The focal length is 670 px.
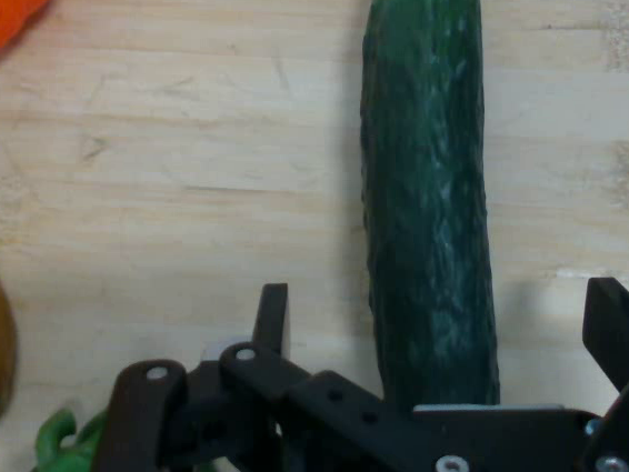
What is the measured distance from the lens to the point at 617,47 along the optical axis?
23.0cm

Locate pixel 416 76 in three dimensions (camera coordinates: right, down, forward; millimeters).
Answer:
(29, -46, 192)

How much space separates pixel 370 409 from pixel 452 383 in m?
0.08

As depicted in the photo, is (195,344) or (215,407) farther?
(195,344)

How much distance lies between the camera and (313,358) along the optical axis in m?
0.22

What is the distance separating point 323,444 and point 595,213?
0.494 feet

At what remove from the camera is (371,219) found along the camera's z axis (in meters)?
0.20

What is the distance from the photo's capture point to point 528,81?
23.1 cm

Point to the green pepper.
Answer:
[63,457]

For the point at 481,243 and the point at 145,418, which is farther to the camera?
the point at 481,243

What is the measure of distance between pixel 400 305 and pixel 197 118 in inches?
4.05

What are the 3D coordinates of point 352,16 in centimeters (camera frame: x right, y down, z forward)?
(1.4, -7.9, 24.0)

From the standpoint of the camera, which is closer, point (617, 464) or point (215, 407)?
point (617, 464)

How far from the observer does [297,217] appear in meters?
0.23

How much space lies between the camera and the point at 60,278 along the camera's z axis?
235 millimetres

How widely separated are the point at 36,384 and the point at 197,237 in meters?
0.07

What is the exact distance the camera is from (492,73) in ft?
0.76

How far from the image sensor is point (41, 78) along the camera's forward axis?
0.806 ft
